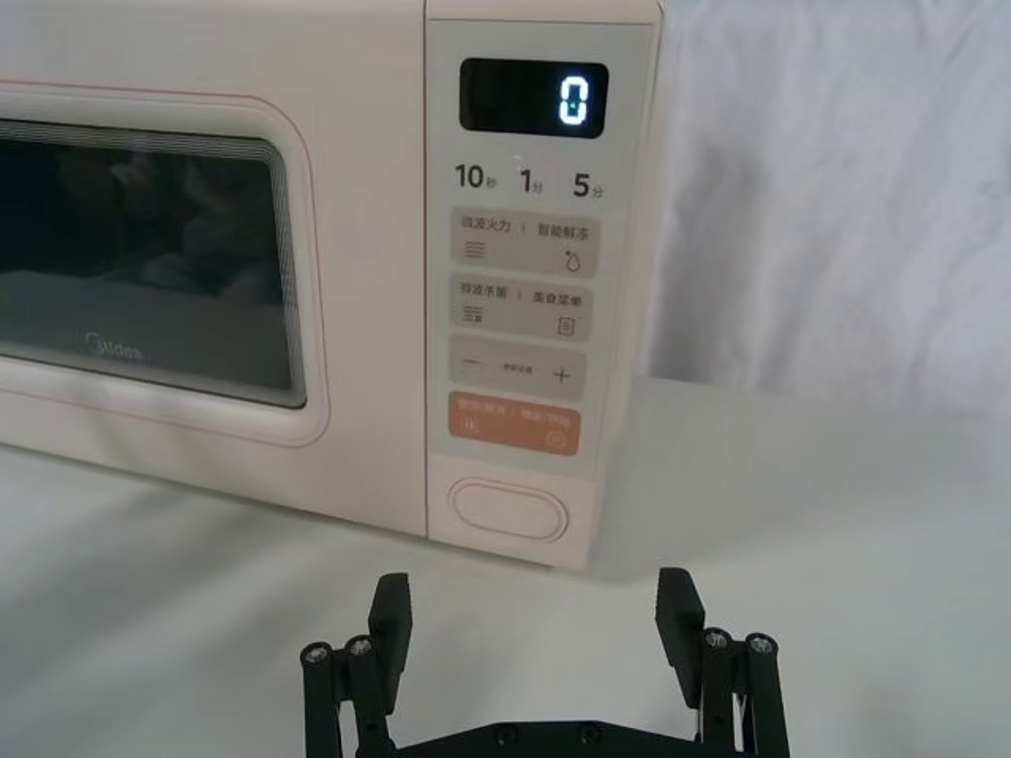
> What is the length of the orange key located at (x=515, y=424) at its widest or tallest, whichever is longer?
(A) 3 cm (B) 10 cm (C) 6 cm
(C)
